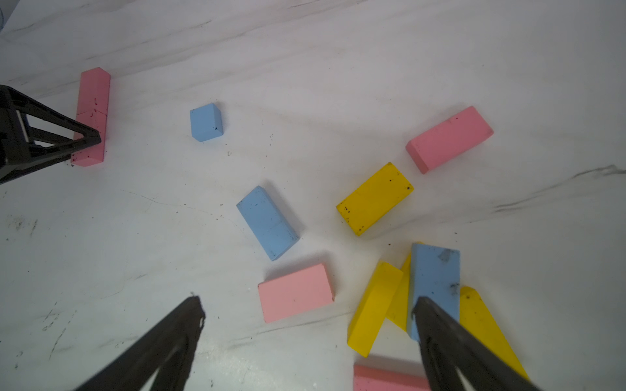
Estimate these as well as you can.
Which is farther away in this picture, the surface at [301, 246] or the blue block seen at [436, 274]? The surface at [301, 246].
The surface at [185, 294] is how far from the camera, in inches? Roughly 8.4 in.
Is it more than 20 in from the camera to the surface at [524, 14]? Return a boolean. False
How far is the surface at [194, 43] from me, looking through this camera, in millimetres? Roughly 282 mm.
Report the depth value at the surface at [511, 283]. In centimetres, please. Roughly 16.9 cm.
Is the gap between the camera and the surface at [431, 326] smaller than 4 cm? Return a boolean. False
